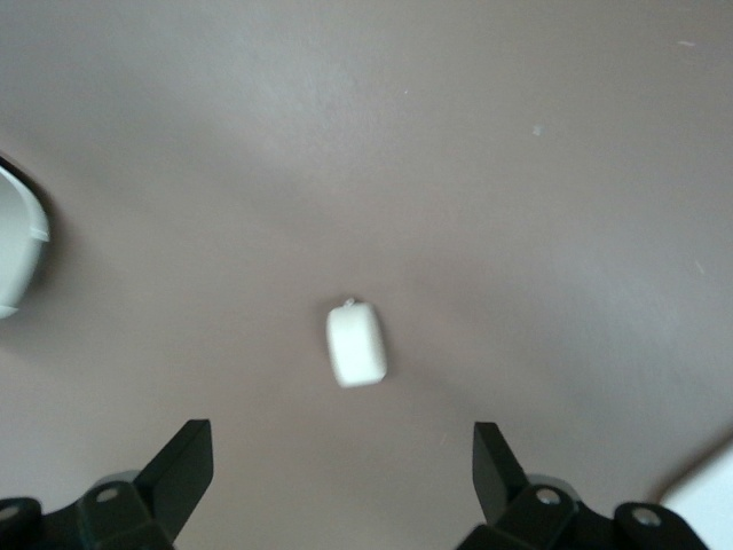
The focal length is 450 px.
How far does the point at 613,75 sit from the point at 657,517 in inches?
12.44

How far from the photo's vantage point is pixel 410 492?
1.307 ft

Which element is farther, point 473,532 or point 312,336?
point 312,336

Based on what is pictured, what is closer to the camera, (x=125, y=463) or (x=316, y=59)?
(x=316, y=59)

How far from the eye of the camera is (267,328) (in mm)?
377

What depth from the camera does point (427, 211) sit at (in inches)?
13.58

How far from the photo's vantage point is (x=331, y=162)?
0.343 m

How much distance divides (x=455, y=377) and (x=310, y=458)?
0.495ft

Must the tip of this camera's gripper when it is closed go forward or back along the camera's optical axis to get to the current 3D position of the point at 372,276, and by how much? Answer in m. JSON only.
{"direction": "forward", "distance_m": 0.196}

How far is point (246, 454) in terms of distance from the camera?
405 millimetres

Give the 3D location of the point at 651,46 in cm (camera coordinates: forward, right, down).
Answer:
(30.8, 19.7, -16.3)

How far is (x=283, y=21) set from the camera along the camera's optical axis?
325 mm

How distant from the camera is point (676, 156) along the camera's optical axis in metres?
0.321

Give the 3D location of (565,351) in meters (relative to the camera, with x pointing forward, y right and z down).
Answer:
(0.359, 0.158, 0.058)

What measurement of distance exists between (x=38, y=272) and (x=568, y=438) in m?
0.479

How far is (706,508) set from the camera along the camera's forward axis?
0.371 metres

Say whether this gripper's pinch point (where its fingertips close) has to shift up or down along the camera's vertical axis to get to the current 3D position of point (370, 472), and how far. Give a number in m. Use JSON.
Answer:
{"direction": "down", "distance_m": 0.111}

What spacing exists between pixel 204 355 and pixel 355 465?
6.54 inches

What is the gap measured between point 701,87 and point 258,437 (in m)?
0.444

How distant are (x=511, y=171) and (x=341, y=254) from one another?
145 mm

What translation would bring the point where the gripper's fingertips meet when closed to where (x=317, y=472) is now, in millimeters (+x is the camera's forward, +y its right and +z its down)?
(238, -37, 113)

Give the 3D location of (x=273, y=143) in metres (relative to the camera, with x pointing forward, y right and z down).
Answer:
(0.344, -0.075, -0.106)

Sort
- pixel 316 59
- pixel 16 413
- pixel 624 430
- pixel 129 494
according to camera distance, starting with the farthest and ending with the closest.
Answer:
pixel 16 413 → pixel 624 430 → pixel 316 59 → pixel 129 494

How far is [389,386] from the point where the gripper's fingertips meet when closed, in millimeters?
218

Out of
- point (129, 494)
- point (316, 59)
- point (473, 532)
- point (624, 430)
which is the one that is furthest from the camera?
point (624, 430)

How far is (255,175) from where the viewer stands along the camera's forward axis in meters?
0.351

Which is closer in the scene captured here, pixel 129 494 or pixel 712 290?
pixel 129 494
